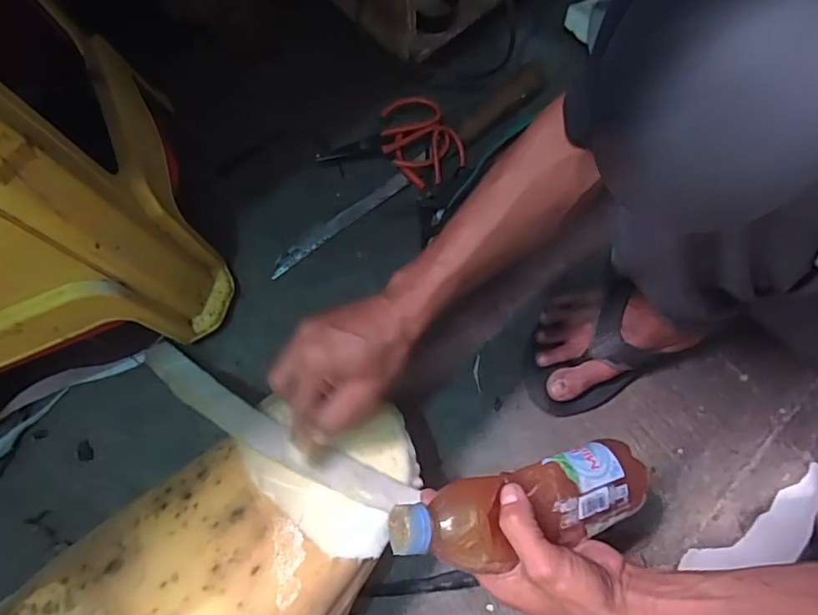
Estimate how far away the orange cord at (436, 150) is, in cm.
67.3
